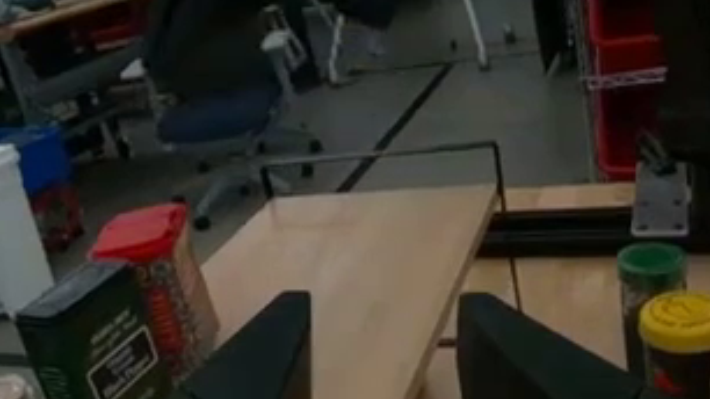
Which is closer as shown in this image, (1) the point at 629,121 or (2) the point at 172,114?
(1) the point at 629,121

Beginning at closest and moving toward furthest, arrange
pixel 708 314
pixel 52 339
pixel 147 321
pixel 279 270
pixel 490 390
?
pixel 490 390
pixel 52 339
pixel 147 321
pixel 708 314
pixel 279 270

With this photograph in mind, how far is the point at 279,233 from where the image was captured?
1.903 feet

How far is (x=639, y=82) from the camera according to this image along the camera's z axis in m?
1.917

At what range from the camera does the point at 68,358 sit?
0.323 meters

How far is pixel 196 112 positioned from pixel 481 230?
9.304ft

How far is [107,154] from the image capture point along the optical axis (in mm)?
4398

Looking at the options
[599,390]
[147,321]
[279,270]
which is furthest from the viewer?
[279,270]

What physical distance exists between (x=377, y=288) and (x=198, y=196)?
300.4cm

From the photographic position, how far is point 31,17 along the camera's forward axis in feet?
10.904

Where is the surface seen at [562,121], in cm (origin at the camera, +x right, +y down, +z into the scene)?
(94.0, -35.4, 345.8)

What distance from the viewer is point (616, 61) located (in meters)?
1.931

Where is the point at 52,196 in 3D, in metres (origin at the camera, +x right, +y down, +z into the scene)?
(-1.307, -0.015, 3.179)

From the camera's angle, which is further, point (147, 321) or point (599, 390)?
point (147, 321)

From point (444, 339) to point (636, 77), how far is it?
1.469 meters

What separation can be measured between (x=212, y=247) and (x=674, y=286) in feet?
8.481

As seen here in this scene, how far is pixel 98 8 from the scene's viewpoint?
11.248 ft

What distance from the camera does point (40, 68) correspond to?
3581 mm

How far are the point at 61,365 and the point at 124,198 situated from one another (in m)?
3.418

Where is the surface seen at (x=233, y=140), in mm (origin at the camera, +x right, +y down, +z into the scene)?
(-522, -252, 3184)

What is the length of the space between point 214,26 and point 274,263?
0.200m

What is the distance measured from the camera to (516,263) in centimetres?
76.9
